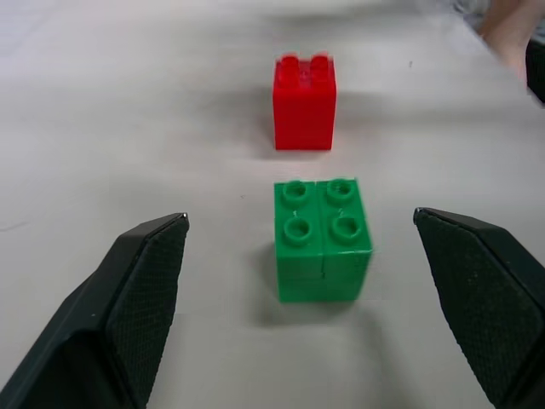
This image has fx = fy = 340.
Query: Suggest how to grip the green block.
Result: Close the jaws evenly on its two opposite flat sides, then lift it straight up.
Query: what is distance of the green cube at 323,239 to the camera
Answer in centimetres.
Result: 10.9 cm or so.
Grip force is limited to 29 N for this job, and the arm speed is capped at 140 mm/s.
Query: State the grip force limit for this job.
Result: The grip force limit is 29 N.
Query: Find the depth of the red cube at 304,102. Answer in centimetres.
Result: The red cube at 304,102 sits about 16.6 cm away.
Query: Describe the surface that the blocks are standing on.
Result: They are standing on a plain, pale whitish-grey flat surface.
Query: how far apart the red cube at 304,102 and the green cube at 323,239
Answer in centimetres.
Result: 8.4 cm or so.
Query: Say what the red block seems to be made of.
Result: It seems to be made of shiny, hard plastic.
